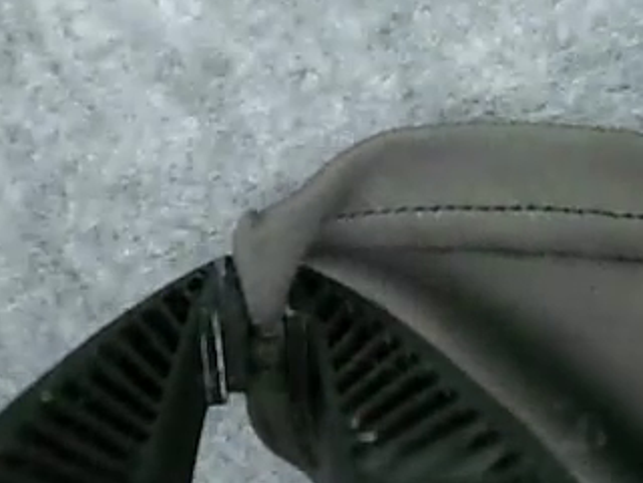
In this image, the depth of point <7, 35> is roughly 13 cm.
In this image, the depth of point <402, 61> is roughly 13 cm.
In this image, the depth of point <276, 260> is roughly 12 cm.
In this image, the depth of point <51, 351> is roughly 15 cm.
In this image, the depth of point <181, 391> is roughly 11 cm.
